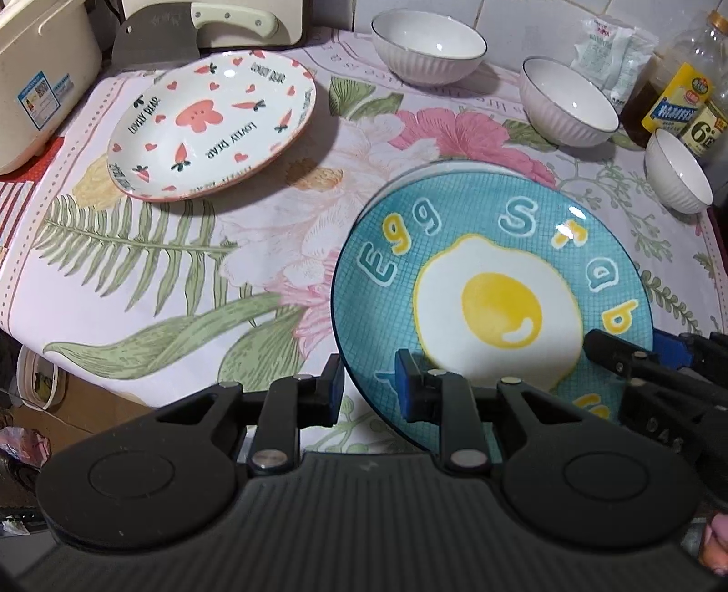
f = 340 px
range to the desk near <136, 283>:
218 millimeters
range to the spot at pixel <550, 444>:
59 millimeters
range to the bear plate near <213, 122>:
274 millimeters
